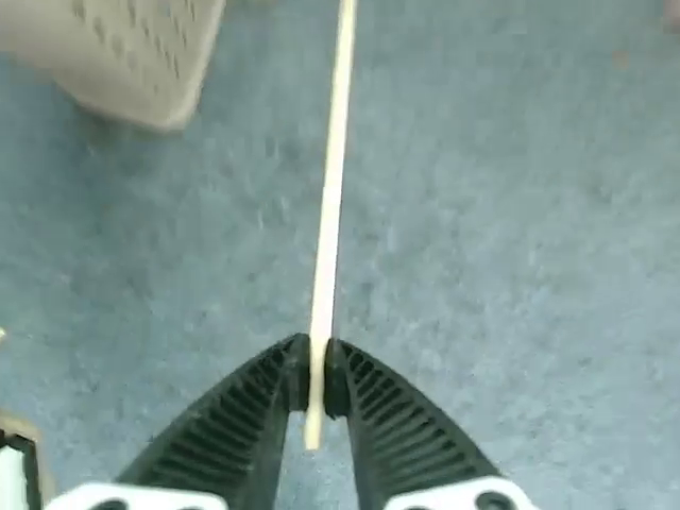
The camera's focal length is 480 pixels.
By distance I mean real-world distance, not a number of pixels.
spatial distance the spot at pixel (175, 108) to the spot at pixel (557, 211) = 0.227 m
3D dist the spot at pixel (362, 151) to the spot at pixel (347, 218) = 0.040 m
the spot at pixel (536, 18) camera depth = 0.284 m
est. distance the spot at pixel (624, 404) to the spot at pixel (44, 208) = 0.359 m
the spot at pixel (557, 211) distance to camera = 0.287 m
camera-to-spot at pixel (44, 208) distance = 0.267 m
